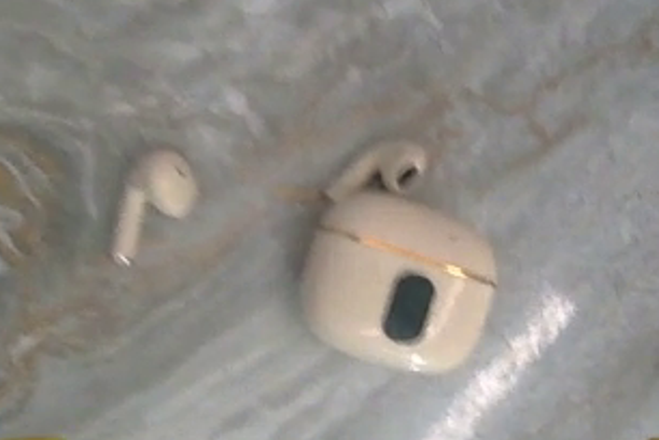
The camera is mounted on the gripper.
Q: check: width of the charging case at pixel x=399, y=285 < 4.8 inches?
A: Yes.
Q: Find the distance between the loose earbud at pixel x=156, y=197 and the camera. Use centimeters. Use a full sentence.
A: In this image, the depth of the loose earbud at pixel x=156, y=197 is roughly 22.0 centimeters.
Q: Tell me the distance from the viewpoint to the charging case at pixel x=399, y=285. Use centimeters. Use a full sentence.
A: From the viewpoint of this photo, the charging case at pixel x=399, y=285 is 22.5 centimeters away.
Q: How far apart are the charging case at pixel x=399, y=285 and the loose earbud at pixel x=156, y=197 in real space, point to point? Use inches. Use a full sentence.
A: The direct distance between the charging case at pixel x=399, y=285 and the loose earbud at pixel x=156, y=197 works out to 2.7 inches.
